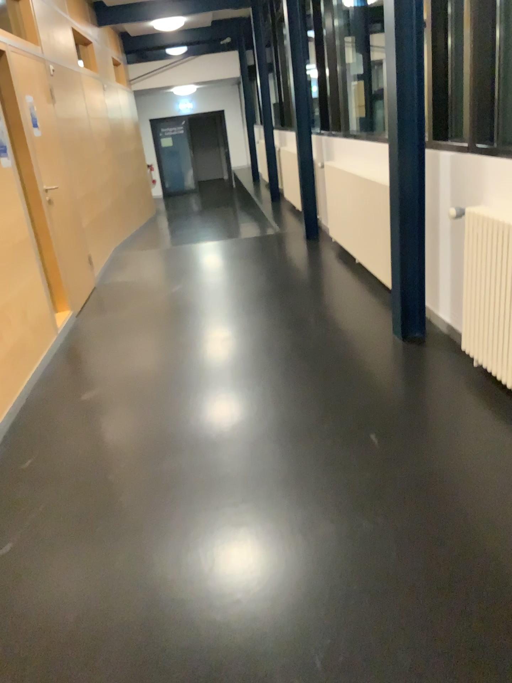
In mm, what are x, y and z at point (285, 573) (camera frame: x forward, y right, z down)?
(1846, 99, 774)

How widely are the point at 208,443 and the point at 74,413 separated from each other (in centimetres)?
90

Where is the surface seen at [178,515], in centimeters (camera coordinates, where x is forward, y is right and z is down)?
(219, -29, 69)

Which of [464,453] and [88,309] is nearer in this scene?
[464,453]

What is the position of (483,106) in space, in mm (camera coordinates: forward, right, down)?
(2877, 1148, -1144)

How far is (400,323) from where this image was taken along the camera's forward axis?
344cm

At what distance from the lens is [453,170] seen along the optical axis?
3074mm

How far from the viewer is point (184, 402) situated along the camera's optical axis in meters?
3.06

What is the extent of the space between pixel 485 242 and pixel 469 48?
1.10 m

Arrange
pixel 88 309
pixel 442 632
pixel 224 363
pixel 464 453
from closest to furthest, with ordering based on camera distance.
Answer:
1. pixel 442 632
2. pixel 464 453
3. pixel 224 363
4. pixel 88 309

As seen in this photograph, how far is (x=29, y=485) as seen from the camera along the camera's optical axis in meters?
2.52

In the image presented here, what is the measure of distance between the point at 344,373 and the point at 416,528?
1289 millimetres

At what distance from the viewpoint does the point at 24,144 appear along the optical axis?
378 cm

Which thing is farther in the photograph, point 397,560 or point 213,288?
point 213,288

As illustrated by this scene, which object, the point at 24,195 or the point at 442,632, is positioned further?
the point at 24,195

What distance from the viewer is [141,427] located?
2879mm

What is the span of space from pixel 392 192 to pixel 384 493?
1761 mm

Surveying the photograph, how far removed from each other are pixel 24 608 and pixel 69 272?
3.22m

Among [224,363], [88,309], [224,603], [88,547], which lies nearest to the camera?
[224,603]

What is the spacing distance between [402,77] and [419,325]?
1.38 metres

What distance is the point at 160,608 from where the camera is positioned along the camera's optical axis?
177 cm

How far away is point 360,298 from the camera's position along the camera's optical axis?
4355 millimetres

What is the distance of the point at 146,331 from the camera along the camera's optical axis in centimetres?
418
